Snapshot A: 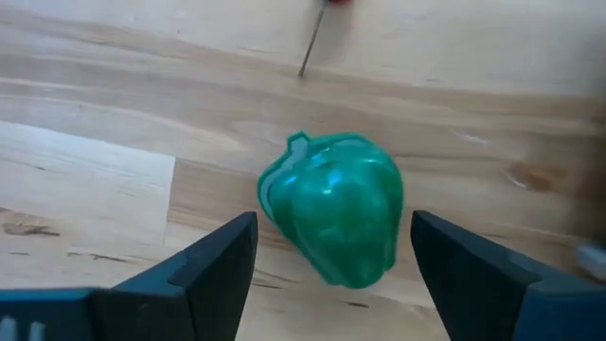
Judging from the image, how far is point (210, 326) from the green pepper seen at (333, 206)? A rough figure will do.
5 cm
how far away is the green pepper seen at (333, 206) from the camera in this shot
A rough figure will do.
9 cm
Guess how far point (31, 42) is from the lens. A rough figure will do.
15 cm
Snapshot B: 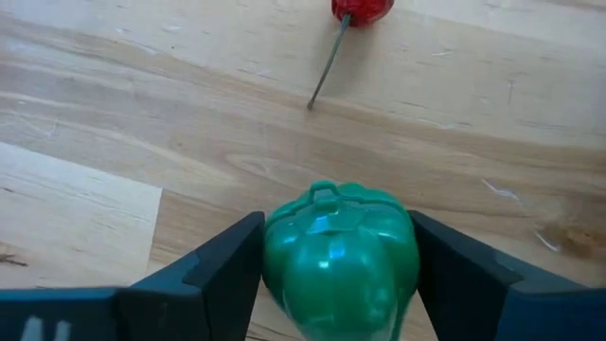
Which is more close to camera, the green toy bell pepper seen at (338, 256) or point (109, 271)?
the green toy bell pepper seen at (338, 256)
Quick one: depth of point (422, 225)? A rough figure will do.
9 cm
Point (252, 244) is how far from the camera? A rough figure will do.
9 cm
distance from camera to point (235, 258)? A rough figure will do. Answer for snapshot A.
8 cm
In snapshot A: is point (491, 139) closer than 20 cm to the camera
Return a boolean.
true
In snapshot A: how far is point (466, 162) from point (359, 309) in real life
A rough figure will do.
8 cm
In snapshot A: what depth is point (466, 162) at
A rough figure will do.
13 cm
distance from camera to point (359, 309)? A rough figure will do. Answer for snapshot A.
14 cm
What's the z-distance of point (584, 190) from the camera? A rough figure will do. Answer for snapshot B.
11 cm
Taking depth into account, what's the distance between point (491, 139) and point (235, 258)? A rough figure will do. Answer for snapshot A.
11 cm
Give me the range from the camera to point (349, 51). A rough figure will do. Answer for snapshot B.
11 cm
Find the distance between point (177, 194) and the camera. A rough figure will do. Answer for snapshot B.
13 cm
